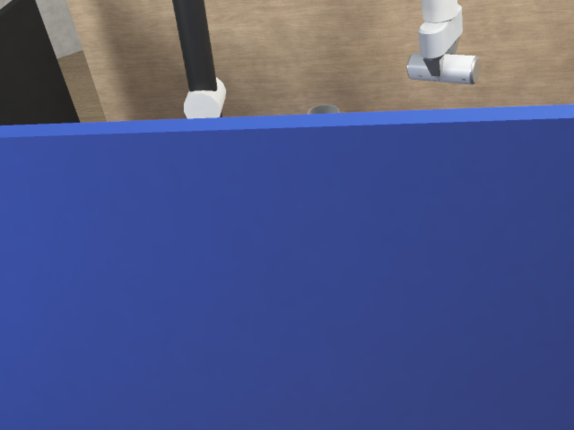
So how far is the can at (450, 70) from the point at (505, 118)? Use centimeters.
72.6 cm.
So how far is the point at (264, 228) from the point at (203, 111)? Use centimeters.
72.5 cm.
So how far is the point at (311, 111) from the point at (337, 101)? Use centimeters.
26.1 cm.
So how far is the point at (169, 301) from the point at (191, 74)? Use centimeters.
67.4 cm.
